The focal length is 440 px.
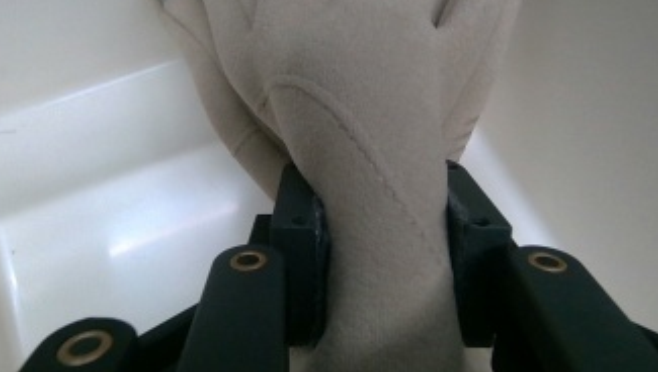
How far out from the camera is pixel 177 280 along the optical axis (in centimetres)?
18.0

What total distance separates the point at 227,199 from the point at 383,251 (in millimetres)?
124

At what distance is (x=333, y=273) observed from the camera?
83 millimetres

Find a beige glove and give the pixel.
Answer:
(359, 81)

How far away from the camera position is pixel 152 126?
0.201m

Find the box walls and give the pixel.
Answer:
(612,104)

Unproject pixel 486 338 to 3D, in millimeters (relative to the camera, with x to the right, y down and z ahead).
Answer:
(29, 28, 81)

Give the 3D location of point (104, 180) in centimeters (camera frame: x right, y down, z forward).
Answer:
(-9.8, -0.2, 19.2)

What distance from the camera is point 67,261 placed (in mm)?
180

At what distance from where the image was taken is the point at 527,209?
197 millimetres

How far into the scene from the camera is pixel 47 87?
198 mm

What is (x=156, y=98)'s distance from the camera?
20.5 cm

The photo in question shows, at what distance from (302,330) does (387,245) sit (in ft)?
0.071

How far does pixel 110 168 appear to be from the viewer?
0.194m

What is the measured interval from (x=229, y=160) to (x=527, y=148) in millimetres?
132

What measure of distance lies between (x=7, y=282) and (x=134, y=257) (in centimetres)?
4.9

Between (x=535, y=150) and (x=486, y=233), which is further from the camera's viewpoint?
(x=535, y=150)

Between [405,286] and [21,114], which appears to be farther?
[21,114]
